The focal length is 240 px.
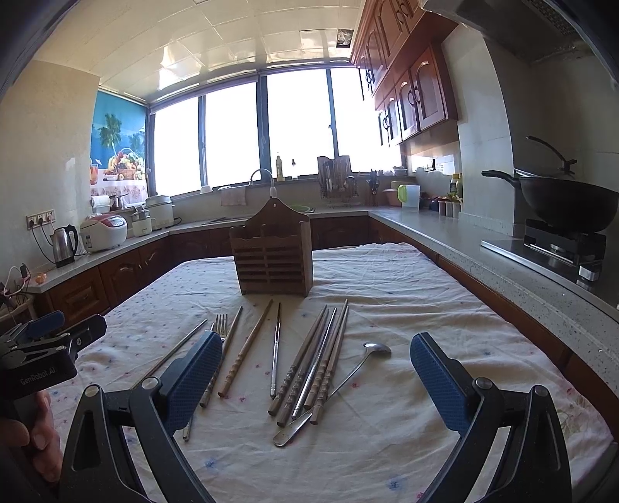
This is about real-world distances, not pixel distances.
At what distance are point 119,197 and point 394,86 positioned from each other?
7.632 ft

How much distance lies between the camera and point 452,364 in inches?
3.02

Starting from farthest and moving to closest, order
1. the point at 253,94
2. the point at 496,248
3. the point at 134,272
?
the point at 253,94
the point at 134,272
the point at 496,248

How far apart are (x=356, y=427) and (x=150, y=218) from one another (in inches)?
76.53

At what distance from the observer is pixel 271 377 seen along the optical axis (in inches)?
9.55

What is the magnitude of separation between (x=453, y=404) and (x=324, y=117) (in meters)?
2.364

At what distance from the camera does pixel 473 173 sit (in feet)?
2.455

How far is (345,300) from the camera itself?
41.4cm

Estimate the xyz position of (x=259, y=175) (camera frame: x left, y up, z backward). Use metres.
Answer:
(0.501, 0.812, -2.017)

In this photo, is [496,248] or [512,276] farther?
[496,248]

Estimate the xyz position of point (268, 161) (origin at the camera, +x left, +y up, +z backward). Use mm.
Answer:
(434, 976, -2055)

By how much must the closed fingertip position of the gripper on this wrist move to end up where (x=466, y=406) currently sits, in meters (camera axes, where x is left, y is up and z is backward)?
(-0.048, -0.009, 0.074)

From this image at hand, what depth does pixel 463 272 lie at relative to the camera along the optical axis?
0.440 meters

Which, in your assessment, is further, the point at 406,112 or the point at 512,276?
the point at 406,112

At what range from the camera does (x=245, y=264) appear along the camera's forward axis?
455 millimetres

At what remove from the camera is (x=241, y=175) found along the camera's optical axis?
83.17 inches

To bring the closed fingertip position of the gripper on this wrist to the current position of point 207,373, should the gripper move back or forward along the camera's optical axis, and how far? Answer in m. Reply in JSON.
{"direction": "back", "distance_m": 0.041}

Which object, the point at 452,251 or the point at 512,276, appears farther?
the point at 452,251

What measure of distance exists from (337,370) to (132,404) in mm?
226

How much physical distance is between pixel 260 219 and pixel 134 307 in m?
0.358

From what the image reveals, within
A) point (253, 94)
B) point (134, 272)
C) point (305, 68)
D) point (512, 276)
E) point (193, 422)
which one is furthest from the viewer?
point (253, 94)

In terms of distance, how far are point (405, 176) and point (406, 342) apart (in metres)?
1.996

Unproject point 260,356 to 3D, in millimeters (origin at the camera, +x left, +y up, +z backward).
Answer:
(67, -114, -279)

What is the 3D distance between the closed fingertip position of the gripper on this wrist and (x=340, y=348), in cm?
17.4

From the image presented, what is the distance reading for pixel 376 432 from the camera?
160 millimetres

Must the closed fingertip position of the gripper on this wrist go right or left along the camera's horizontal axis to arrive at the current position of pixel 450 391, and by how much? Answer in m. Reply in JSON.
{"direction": "right", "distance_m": 0.047}

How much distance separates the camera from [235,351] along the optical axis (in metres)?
0.289
